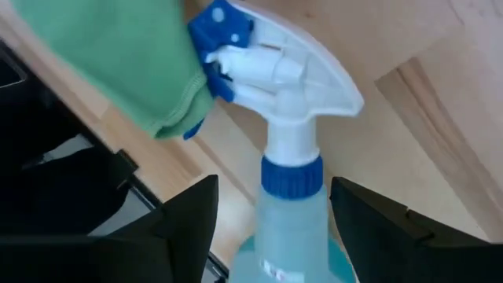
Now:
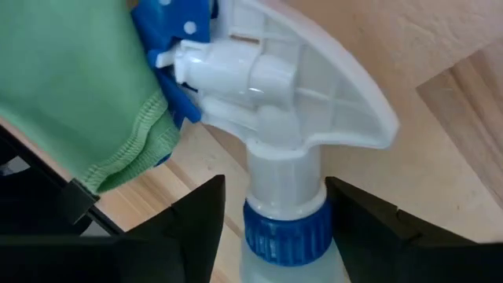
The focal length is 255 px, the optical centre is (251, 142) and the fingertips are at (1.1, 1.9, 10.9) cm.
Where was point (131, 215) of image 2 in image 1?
[165, 185]
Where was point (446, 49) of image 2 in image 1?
[392, 55]
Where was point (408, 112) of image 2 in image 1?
[370, 98]
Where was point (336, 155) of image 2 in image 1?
[324, 130]
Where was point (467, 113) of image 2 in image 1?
[411, 100]
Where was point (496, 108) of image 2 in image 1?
[431, 98]
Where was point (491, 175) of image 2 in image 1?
[432, 148]
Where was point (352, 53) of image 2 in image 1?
[337, 58]
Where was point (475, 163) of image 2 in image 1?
[420, 138]
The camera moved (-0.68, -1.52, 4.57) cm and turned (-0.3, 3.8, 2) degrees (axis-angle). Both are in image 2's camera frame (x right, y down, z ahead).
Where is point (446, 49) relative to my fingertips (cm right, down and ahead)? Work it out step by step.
Match in image 1: (392, 55)
Lens distortion: small
Without the rotation = (392, 55) rotated by (0.3, -3.8, -2) degrees = (368, 52)
Shift in x = 368 - 446 = -78 px
Pixels from centre = 368 - 251 = 117 px
Depth = (focal length × move right - pixels from centre × move ahead) / shift = (255 × (-0.68) - 117 × 4.57) / (-78) = (-173.4 - 534.69) / (-78) = -708.09 / (-78) = 9.1 cm
Right of the camera = (x - centre x) × depth / focal length = (446 - 251) × 9.1 / 255 = 7.0 cm
Down from the camera = (y - centre y) × depth / focal length = (49 - 142) × 9.1 / 255 = -3.3 cm
Offset = (right, down, depth) - fingertips = (7.0, -3.3, 9.1) - (1.1, 1.9, 10.9) = (5.9, -5.2, -1.8) cm
Between the fingers? no
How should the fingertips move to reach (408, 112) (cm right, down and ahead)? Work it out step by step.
Match in image 1: (370, 98)
Lens distortion: small
Without the rotation = (370, 98) rotated by (0.3, -3.8, -2) degrees = (349, 94)
Shift in x = 349 - 408 = -59 px
Pixels from centre = 349 - 251 = 98 px
Depth = (focal length × move right - pixels from centre × move ahead) / shift = (255 × (-0.68) - 98 × 4.57) / (-59) = (-173.4 - 447.86) / (-59) = -621.26 / (-59) = 10.5 cm
Right of the camera = (x - centre x) × depth / focal length = (408 - 251) × 10.5 / 255 = 6.5 cm
Down from the camera = (y - centre y) × depth / focal length = (112 - 142) × 10.5 / 255 = -1.2 cm
Offset = (right, down, depth) - fingertips = (6.5, -1.2, 10.5) - (1.1, 1.9, 10.9) = (5.4, -3.1, -0.4) cm
Between the fingers? no
